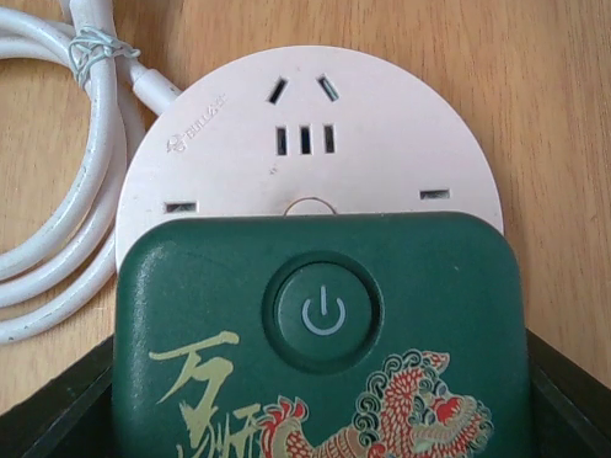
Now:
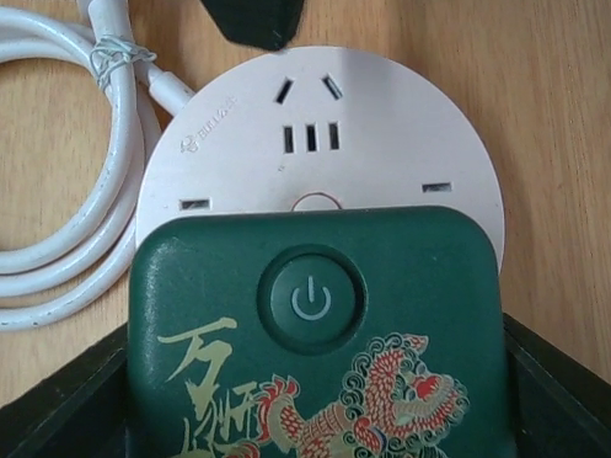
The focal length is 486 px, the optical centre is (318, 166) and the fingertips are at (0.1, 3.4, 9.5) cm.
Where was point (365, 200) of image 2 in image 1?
[362, 205]
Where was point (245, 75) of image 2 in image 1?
[236, 73]
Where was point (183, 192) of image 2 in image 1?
[169, 194]
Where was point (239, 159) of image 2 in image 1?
[228, 160]
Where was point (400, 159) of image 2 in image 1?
[397, 164]
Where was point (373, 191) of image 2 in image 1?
[369, 197]
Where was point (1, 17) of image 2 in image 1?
out of view
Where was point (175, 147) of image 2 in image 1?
[160, 146]
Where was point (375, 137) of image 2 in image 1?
[372, 141]
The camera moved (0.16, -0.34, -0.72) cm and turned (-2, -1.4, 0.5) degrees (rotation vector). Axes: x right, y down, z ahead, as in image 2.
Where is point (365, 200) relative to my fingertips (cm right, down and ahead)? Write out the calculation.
In image 1: (362, 205)
Lens distortion: small
Without the rotation = (362, 205) rotated by (2, 1.4, -0.5) degrees = (374, 188)
Shift in y = 188 - 200 = -12 px
Pixels from centre = 188 - 166 = 22 px
Depth = (focal length · move down - pixels from centre · move ahead) / shift = (486 · (-0.34) - 22 · (-0.72)) / (-12) = (-165.24 - (-15.84)) / (-12) = -149.4 / (-12) = 12.5 cm
Right of the camera = (x - centre x) · depth / focal length = (365 - 318) · 12.5 / 486 = 1.2 cm
Down from the camera = (y - centre y) · depth / focal length = (200 - 166) · 12.5 / 486 = 0.9 cm
Offset = (right, down, depth) - fingertips = (1.2, 0.9, 12.5) - (0.1, 3.4, 9.5) = (1.1, -2.5, 3.0) cm
Is that point where the fingertips would close? no
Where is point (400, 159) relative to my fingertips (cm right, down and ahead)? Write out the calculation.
In image 1: (397, 164)
Lens distortion: small
Without the rotation = (397, 164) rotated by (2, 1.4, -0.5) degrees = (409, 146)
Shift in y = 146 - 159 = -13 px
Pixels from centre = 146 - 166 = -20 px
Depth = (focal length · move down - pixels from centre · move ahead) / shift = (486 · (-0.34) - (-20) · (-0.72)) / (-13) = (-165.24 - 14.4) / (-13) = -179.64 / (-13) = 13.8 cm
Right of the camera = (x - centre x) · depth / focal length = (400 - 318) · 13.8 / 486 = 2.3 cm
Down from the camera = (y - centre y) · depth / focal length = (159 - 166) · 13.8 / 486 = -0.2 cm
Offset = (right, down, depth) - fingertips = (2.3, -0.2, 13.8) - (0.1, 3.4, 9.5) = (2.2, -3.6, 4.3) cm
Is that point where the fingertips would close? no
